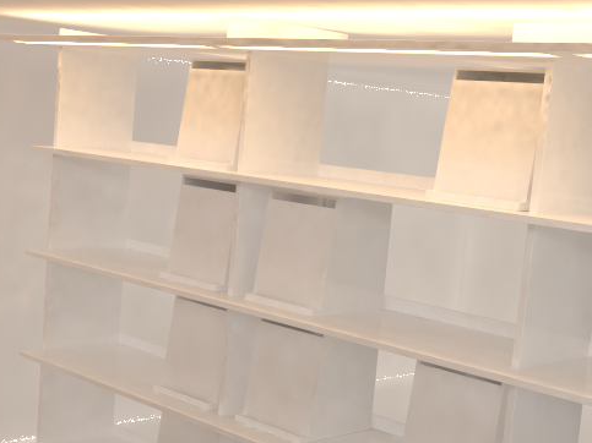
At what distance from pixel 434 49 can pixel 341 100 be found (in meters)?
4.11

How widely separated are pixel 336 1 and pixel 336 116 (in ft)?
13.3

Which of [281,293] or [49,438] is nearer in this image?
[281,293]

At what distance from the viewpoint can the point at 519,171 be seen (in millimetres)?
2300

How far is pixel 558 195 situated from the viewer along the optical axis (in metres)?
2.29

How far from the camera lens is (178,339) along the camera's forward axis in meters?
3.11

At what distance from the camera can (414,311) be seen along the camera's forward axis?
283 centimetres

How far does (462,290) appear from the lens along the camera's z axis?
7378mm

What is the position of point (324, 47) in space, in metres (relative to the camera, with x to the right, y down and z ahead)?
(0.06, -0.39, 2.43)

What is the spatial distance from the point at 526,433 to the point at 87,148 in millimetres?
1817

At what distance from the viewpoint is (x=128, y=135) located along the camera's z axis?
3.65m

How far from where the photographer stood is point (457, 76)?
245 cm

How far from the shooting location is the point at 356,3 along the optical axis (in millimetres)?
2246

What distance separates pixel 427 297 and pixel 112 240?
150 inches

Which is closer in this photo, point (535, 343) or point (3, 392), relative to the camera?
point (535, 343)

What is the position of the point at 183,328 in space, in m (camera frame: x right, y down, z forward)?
(-0.32, 0.31, 3.10)

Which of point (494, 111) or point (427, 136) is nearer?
point (494, 111)

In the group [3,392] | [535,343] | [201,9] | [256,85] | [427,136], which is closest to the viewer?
[535,343]

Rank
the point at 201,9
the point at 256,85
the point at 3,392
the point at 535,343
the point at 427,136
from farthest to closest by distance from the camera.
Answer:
the point at 427,136 > the point at 3,392 > the point at 256,85 > the point at 201,9 > the point at 535,343

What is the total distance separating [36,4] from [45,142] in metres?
2.04

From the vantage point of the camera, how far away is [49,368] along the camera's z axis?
140 inches

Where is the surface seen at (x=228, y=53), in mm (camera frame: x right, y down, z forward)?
(-183, -458, 2989)

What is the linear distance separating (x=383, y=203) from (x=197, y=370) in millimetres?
717
